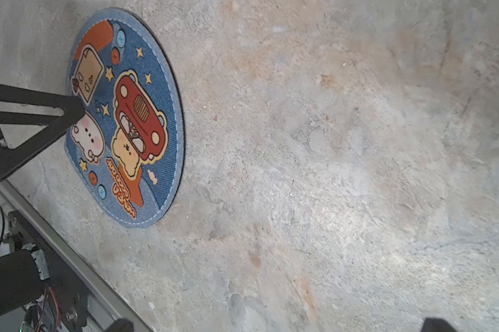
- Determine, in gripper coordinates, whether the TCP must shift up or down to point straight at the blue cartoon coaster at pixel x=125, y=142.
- Move down.
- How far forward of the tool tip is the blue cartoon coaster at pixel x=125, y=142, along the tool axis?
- Estimated 20.7 centimetres.
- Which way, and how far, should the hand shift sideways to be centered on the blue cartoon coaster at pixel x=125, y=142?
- Best guess: 14.1 centimetres to the left.
